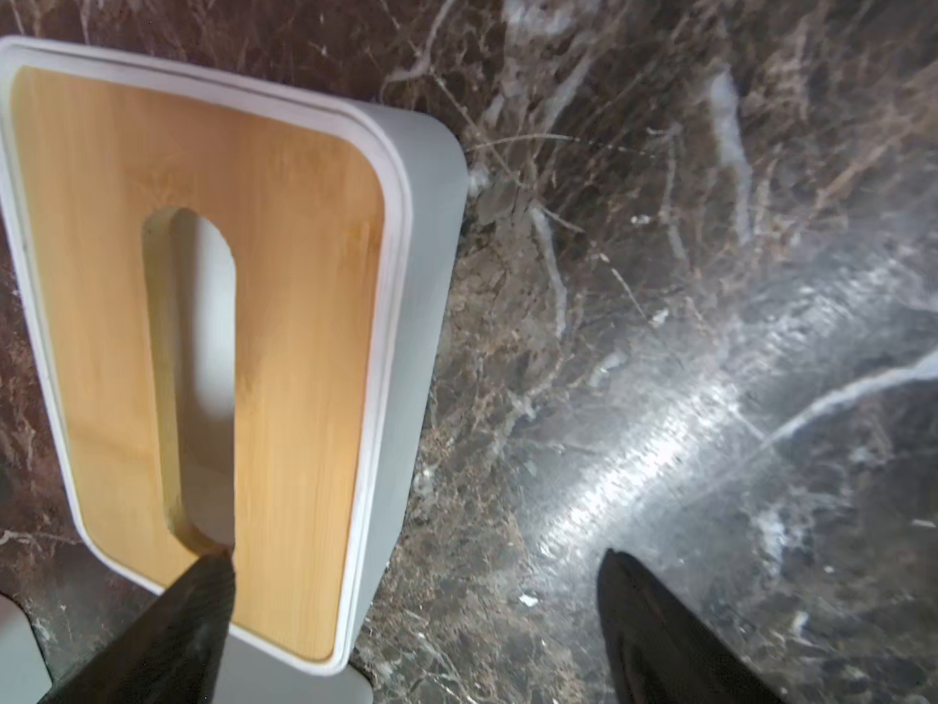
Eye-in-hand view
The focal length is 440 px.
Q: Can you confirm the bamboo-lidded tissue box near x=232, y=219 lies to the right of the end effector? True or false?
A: False.
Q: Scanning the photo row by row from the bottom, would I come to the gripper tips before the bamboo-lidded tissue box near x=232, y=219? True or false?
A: True.
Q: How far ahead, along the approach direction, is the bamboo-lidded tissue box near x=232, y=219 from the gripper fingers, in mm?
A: 42 mm more.
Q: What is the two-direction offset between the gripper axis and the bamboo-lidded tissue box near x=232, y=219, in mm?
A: Move 44 mm to the left and 62 mm up.
